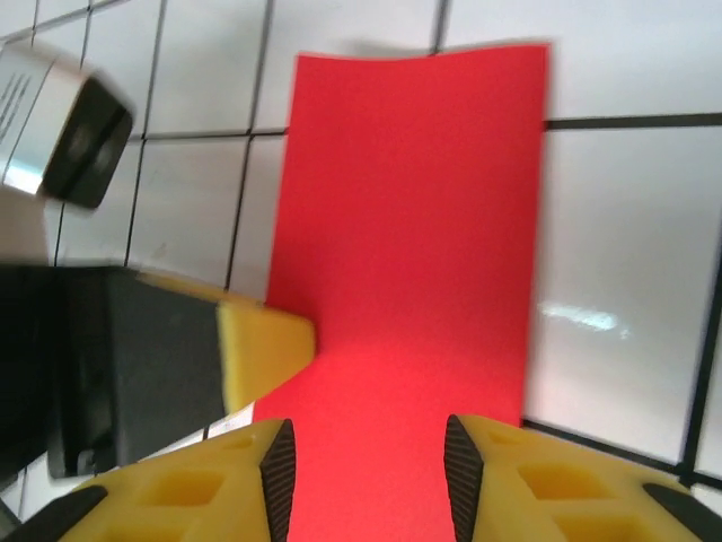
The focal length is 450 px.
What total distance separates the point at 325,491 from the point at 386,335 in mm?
73

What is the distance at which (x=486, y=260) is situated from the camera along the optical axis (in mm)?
158

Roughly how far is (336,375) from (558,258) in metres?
0.098

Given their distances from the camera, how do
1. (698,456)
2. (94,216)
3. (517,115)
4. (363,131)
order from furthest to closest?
(94,216), (363,131), (517,115), (698,456)

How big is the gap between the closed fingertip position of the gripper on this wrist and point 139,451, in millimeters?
79

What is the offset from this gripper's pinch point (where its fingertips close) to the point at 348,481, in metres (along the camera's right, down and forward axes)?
(-0.007, 0.050, 0.089)

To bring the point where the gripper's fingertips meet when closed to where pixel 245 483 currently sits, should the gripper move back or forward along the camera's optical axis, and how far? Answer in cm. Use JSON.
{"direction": "back", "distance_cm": 2.5}

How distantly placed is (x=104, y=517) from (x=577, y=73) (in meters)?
0.169

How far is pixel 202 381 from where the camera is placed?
0.437 ft

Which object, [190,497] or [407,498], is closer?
[190,497]

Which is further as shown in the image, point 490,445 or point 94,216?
point 94,216

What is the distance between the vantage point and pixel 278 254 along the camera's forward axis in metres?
0.207

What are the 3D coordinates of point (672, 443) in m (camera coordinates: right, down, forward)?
(0.089, 0.048, 0.126)

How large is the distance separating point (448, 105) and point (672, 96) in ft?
0.235

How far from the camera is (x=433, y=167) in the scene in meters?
0.171

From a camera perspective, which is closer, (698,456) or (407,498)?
(698,456)

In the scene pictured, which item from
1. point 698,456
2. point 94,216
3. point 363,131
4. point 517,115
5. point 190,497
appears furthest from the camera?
point 94,216

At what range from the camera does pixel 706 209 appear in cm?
12.5

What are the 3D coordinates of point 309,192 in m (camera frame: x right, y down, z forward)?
(-0.023, -0.037, 0.200)

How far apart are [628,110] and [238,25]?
0.657 feet

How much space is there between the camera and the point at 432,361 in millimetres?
166

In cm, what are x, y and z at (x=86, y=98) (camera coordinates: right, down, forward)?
(-8.4, -5.4, 13.4)

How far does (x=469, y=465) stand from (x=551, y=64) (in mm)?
134

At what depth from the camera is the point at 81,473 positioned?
0.133m

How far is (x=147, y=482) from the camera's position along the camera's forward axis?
6.8cm

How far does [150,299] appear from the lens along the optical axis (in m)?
0.131

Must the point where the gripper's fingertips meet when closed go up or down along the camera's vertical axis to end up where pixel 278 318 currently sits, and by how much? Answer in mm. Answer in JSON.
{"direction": "up", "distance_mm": 20}
